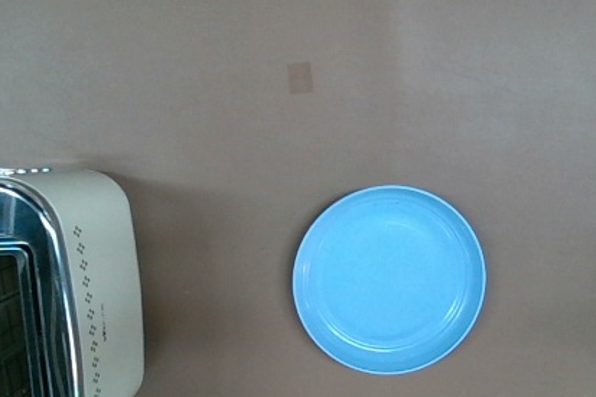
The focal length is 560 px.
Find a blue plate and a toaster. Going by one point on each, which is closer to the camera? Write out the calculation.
Blue plate: at (388, 266), depth ≈ 58.7 cm
Toaster: at (35, 247), depth ≈ 39.5 cm
Comparison: 39.5 < 58.7
Answer: toaster
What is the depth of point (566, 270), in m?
0.604
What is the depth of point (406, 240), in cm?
58.3
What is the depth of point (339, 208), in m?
0.566
